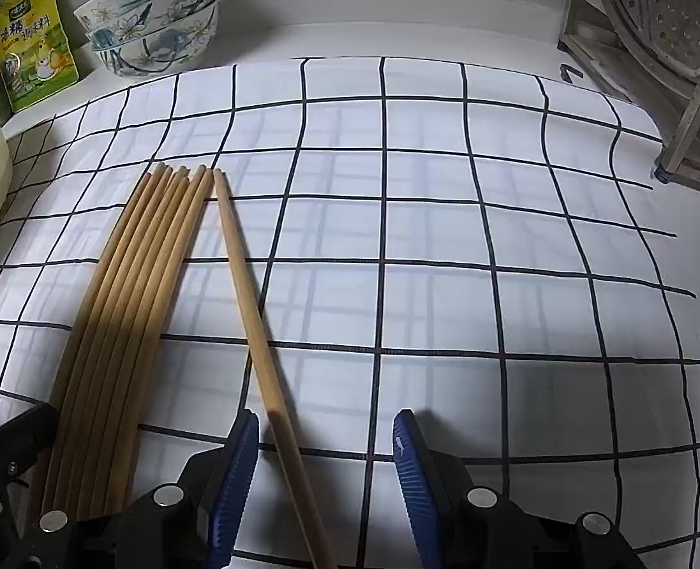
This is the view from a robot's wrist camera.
Prompt: Where along the depth axis is point <593, 438>, counting from the camera (centimetres)?
Response: It's about 11.8 centimeters away.

Prompt: Work out whether point <342, 412> or the checked tabletop seen at <451, 216> is the more distant one.
Response: The checked tabletop seen at <451, 216>, it's more distant.

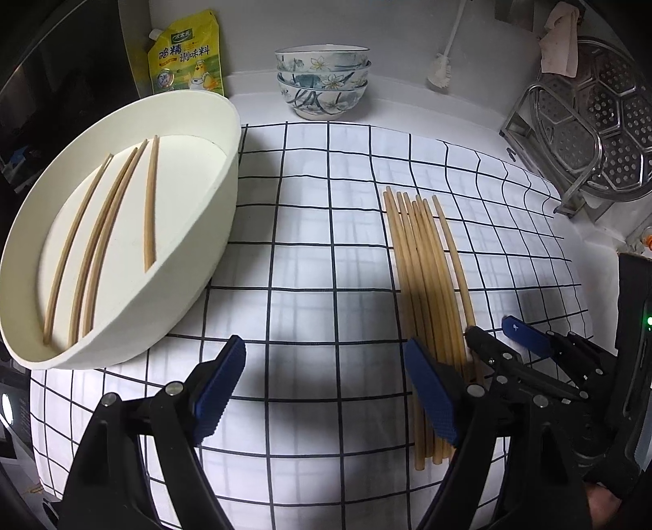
Prompt: Where along the depth axis is point <483, 141>, counting from the camera (centimetres)?
Response: It's about 34.0 centimeters away.

Prompt: Work out whether the white checked cloth seen at <318, 212> or the cream oval basin seen at <212, 228> is the more distant one.
Response: The white checked cloth, it's more distant.

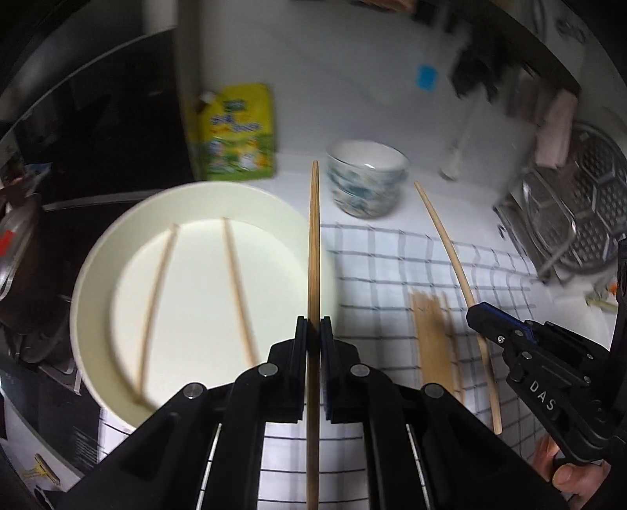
Prompt: Where along the depth axis is the thin wooden chopstick seen at <314, 251>, counting from the camera (centimetres)?
Response: It's about 14.7 centimeters away.

Prompt: Work out whether point <256, 139> or point <198, 218> is the more distant one.
Response: Point <256, 139>, it's more distant.

